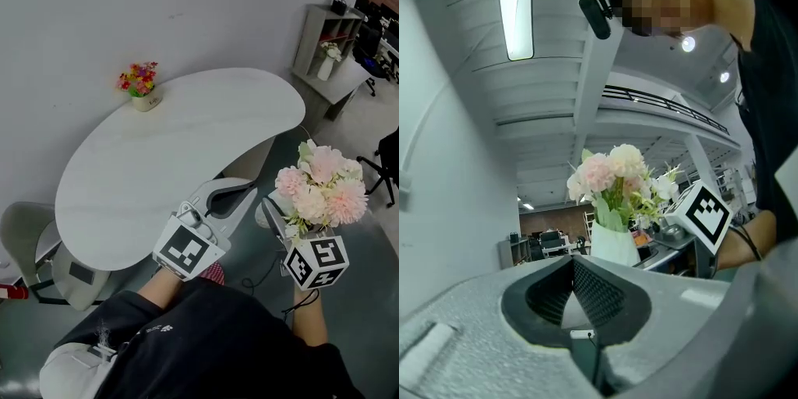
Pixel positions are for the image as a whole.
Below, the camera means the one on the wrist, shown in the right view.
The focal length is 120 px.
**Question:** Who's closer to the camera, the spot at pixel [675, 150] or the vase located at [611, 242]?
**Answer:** I'd say the vase located at [611, 242].

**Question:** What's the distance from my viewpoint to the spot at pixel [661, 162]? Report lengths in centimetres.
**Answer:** Its depth is about 409 centimetres.

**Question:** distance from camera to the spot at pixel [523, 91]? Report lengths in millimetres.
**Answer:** Estimated at 863 millimetres.

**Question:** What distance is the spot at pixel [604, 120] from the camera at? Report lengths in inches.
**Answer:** 59 inches from the camera.

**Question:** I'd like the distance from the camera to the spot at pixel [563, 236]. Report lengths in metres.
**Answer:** The depth is 3.92 metres.

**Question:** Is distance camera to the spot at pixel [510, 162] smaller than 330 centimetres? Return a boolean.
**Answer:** true

